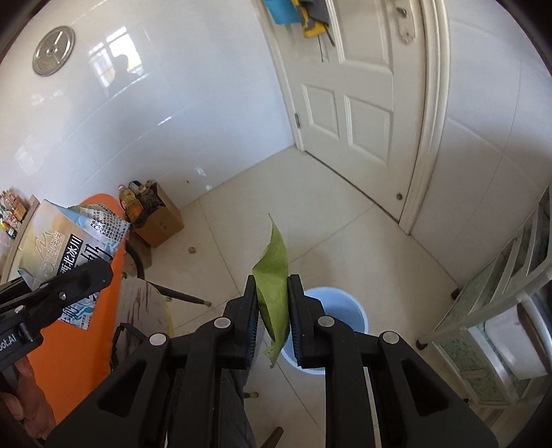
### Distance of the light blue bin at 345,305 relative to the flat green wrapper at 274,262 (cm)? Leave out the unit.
52.6

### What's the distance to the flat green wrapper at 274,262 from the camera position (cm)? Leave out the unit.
12.1

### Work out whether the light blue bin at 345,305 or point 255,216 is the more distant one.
point 255,216

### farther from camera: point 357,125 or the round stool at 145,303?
point 357,125

